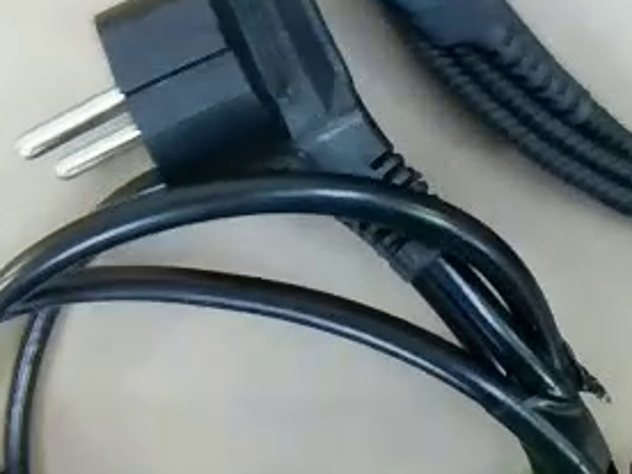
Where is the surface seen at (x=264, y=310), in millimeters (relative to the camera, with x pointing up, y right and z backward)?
(-13, -9, -148)

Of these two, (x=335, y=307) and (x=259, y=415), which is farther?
(x=259, y=415)

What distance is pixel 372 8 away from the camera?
0.15 m

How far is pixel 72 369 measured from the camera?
0.19 meters

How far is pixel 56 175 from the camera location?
0.17 metres

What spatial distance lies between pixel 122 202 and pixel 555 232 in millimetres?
78

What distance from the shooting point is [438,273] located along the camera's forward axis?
13.7 cm

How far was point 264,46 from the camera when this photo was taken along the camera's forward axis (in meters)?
0.13

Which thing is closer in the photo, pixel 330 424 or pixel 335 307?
pixel 335 307

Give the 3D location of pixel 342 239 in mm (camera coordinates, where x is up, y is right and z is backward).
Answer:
(0, 5, -161)

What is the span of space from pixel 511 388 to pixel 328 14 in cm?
7.4

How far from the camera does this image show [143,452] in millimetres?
191

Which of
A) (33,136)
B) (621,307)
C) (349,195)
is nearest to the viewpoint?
(349,195)

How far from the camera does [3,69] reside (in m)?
0.17

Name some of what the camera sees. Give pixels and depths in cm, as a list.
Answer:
- plug (214, 74): 12.5 cm

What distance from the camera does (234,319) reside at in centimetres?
17.3

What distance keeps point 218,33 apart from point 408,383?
0.08 meters

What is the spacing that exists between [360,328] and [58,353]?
8.5cm
